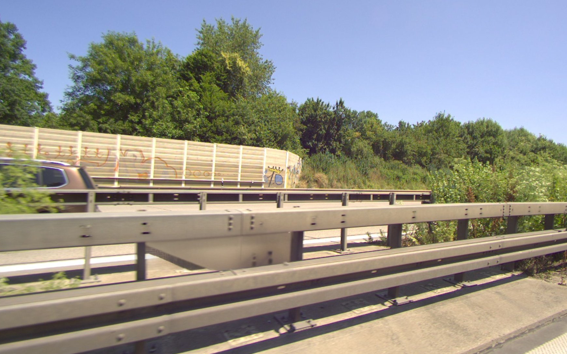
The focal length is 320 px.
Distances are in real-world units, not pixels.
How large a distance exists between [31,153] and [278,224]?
20720 millimetres

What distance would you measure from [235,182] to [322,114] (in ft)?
54.3

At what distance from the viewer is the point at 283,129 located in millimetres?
30204

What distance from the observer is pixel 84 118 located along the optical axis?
23.2 metres

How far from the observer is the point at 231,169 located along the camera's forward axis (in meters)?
23.6

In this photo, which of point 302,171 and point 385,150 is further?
point 385,150

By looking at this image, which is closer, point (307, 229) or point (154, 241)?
point (154, 241)

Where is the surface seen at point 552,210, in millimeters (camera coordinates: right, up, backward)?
(4547, -536, -5236)

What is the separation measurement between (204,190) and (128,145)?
18.0 m

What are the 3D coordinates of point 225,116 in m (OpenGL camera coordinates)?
(-4.84, 4.81, -26.86)

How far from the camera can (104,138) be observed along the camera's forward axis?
19.7 meters

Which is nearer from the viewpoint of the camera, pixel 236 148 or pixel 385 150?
pixel 236 148

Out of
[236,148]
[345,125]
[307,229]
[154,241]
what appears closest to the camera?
[154,241]

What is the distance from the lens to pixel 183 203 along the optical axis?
4572 millimetres

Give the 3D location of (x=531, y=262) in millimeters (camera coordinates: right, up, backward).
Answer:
(3961, -1305, -4947)

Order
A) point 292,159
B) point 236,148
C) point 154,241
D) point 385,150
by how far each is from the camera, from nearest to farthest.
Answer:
point 154,241 → point 236,148 → point 292,159 → point 385,150

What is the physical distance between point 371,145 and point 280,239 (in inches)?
1633

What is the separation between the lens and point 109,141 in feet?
65.0

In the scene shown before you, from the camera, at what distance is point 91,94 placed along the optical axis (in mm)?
25159

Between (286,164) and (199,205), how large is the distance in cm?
2158

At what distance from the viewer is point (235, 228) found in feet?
7.97

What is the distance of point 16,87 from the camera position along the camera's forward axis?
33.7 meters

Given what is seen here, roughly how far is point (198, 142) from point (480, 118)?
52.1 metres
